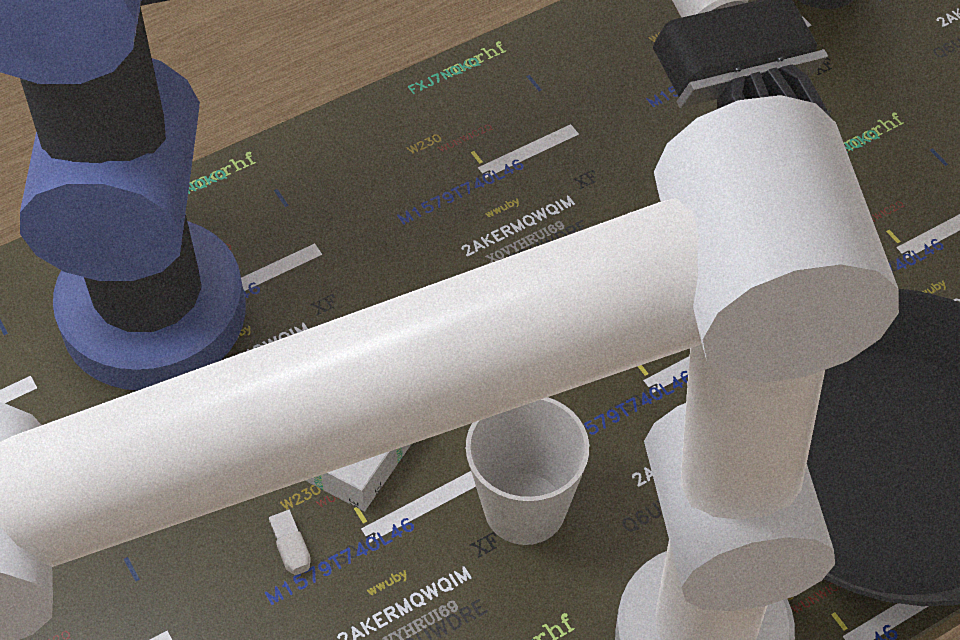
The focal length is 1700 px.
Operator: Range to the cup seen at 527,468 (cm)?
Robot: Roughly 113.5cm.
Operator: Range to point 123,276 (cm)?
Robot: Roughly 108.6cm.
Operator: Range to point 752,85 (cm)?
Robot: Roughly 108.8cm.
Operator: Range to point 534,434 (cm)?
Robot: Roughly 110.8cm.
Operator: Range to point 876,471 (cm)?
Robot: Roughly 113.9cm.
